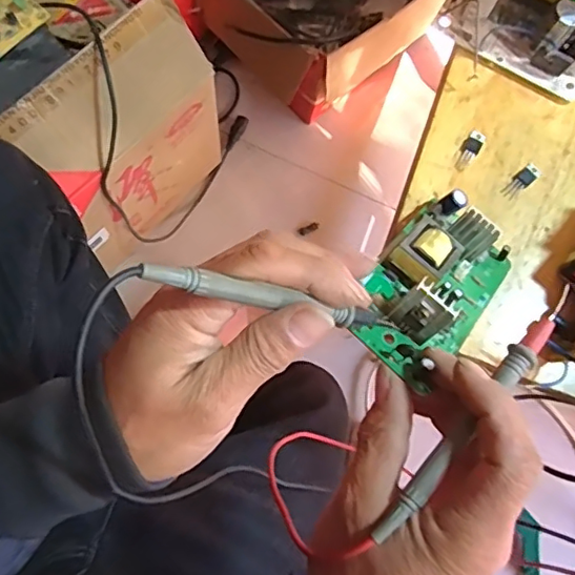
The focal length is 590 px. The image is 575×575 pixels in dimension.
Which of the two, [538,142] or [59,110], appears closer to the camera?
[538,142]

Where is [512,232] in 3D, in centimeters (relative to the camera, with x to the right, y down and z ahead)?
(14.3, -3.6, 37.7)

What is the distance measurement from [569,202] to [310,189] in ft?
1.995

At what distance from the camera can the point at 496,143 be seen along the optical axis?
1.276 ft

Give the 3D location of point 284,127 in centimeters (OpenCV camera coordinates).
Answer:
(-0.6, -27.0, 97.4)

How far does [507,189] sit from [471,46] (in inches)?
4.06

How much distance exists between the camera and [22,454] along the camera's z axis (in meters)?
0.254

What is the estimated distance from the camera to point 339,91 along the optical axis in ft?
2.894

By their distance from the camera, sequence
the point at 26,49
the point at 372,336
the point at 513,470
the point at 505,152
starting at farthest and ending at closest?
the point at 26,49, the point at 505,152, the point at 372,336, the point at 513,470

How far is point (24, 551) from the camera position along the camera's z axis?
0.280 meters

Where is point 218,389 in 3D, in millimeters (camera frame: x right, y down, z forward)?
(-29, 42, 247)

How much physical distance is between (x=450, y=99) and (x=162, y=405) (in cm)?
28.1

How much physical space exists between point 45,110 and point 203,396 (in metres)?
0.461

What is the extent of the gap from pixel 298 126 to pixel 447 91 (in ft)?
1.978

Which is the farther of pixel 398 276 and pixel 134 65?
pixel 134 65

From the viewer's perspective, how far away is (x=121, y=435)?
0.253 m

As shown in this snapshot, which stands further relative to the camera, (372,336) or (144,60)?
(144,60)

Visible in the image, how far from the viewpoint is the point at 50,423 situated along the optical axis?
258 mm

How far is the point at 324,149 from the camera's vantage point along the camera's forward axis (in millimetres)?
976

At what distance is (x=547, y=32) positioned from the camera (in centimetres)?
37.7

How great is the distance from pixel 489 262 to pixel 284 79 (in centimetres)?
58.2

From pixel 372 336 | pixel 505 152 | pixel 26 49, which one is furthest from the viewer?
pixel 26 49

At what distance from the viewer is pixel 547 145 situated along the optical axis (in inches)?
15.39
